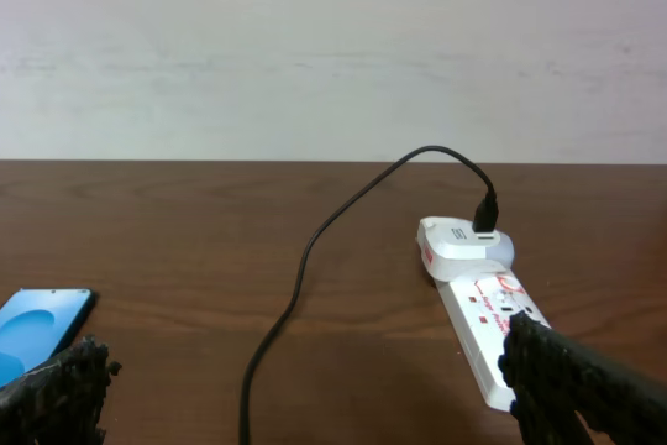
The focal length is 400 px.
Question: How far away along the pointing direction is the white adaptor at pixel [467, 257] from the gripper fingertips?
Answer: Close to 21.3 centimeters.

Question: How far are the fingers' ends from the phone?
Answer: I'd put it at 31.4 centimeters.

